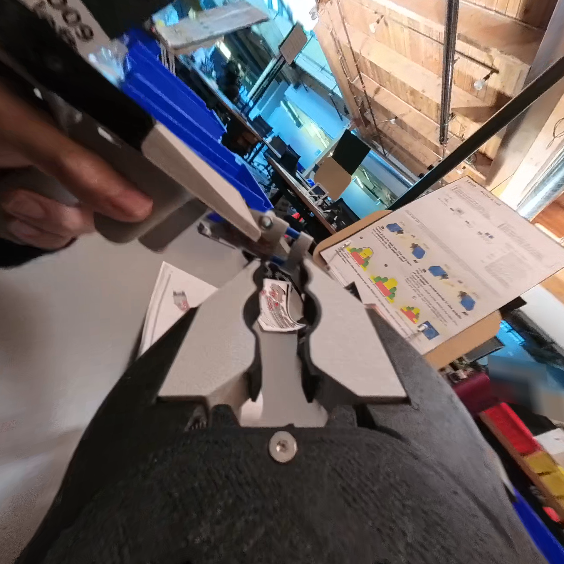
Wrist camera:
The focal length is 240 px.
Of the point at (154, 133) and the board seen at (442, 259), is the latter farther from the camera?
yes
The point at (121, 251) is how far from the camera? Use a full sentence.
The depth of the point at (121, 251) is 27 cm.
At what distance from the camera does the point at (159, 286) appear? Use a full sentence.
Looking through the camera, the point at (159, 286) is about 28 cm away.
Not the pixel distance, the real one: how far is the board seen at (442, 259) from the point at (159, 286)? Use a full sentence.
In the real scene, the board seen at (442, 259) and the point at (159, 286) are separated by 53 cm, point to point.
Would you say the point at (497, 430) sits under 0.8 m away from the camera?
no
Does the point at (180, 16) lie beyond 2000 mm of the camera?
yes
